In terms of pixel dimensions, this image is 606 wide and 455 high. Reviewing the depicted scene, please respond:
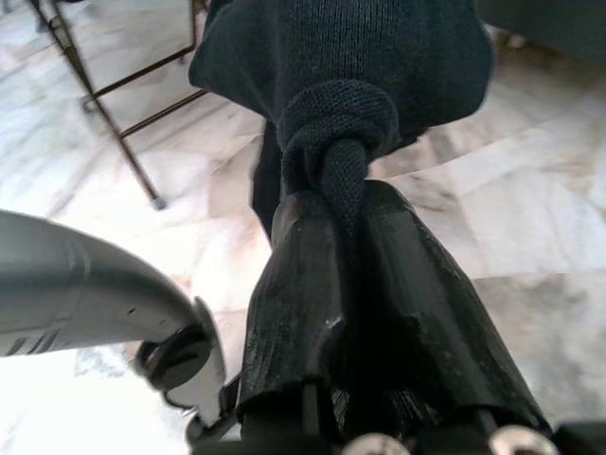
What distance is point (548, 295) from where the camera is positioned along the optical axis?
761 millimetres

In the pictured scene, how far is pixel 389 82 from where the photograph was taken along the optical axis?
0.302 ft

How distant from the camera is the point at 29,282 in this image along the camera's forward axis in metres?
0.243

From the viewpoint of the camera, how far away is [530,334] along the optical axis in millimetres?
718

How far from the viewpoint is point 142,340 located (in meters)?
0.384

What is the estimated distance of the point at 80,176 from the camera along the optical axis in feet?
3.699

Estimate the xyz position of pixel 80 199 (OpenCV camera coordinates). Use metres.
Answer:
(-0.618, -0.071, 1.065)

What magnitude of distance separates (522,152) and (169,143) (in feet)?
3.079

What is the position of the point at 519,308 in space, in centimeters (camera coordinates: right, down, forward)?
(42.3, 16.3, 75.1)

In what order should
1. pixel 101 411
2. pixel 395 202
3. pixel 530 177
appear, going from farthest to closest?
pixel 530 177
pixel 101 411
pixel 395 202

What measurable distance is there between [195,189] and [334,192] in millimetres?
965

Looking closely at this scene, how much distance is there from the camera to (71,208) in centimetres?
104.8

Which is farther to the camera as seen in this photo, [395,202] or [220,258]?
[220,258]

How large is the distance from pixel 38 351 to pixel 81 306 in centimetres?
5.0

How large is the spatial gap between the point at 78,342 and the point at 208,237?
0.601 metres

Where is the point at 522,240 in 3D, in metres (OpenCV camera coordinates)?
(0.475, 0.032, 0.830)

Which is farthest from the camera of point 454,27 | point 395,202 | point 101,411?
point 101,411

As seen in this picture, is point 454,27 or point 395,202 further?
point 454,27

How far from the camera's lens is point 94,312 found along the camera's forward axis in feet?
0.947

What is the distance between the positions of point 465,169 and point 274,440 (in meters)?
0.988

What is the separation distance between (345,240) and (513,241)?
0.882 m

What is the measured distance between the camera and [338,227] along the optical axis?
0.072 m

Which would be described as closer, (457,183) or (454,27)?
(454,27)
